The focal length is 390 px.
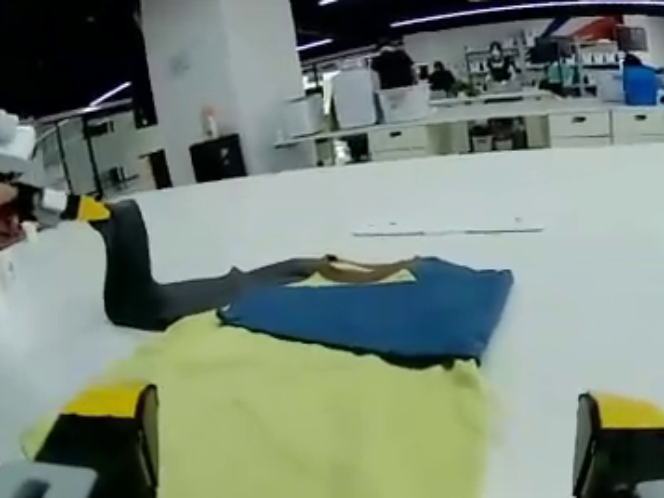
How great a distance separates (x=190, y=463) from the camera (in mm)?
232

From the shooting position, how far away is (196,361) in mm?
351

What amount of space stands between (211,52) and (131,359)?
282.3 cm

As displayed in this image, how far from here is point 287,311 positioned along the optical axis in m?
0.409

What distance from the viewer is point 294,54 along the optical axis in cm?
322.8

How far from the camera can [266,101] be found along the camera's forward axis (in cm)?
294.8

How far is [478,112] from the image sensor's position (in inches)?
95.72

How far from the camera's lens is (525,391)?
236 mm

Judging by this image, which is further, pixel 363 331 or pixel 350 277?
pixel 350 277

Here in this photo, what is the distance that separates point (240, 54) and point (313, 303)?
9.147 feet

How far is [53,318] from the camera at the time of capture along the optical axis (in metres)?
0.500

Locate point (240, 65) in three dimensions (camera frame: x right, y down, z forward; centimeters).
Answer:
(-70.6, -135.4, 265.5)

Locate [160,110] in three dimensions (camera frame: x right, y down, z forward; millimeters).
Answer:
(-1490, -1148, 2985)

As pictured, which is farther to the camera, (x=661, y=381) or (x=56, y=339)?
(x=56, y=339)

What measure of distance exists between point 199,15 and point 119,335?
9.537 ft

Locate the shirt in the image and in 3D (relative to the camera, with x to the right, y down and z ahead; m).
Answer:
(324, 432), at (-0.007, 0.124, 0.245)

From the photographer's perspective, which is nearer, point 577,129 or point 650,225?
point 650,225

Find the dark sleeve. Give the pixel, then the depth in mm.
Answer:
(127, 266), 440 mm

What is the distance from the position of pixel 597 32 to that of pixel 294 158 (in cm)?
566.2
